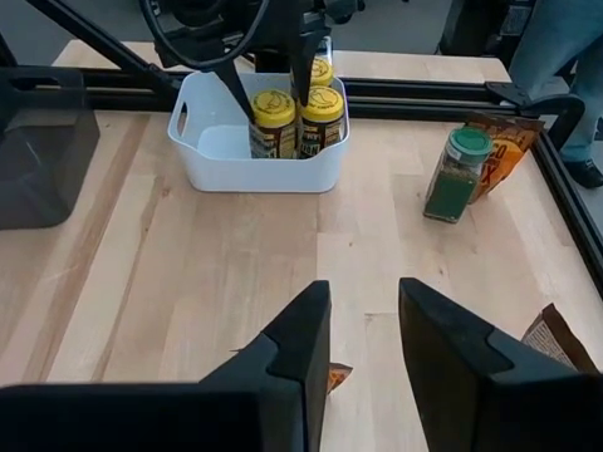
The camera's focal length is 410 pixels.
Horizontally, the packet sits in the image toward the right.
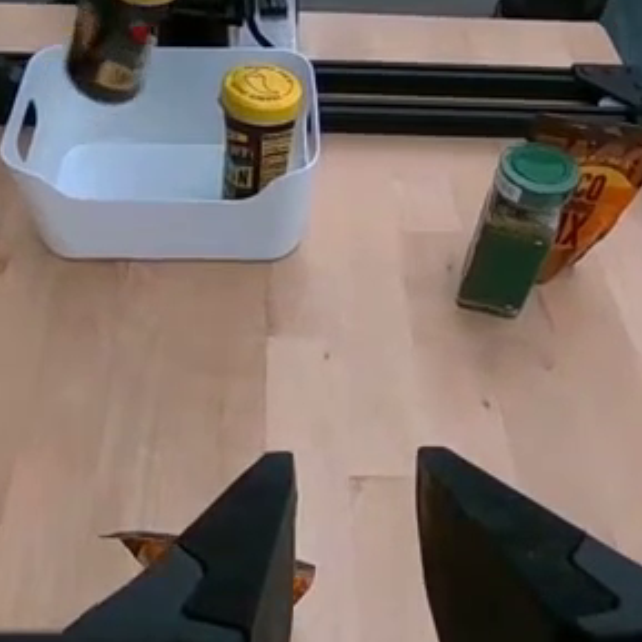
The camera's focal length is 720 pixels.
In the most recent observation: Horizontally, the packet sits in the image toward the right.
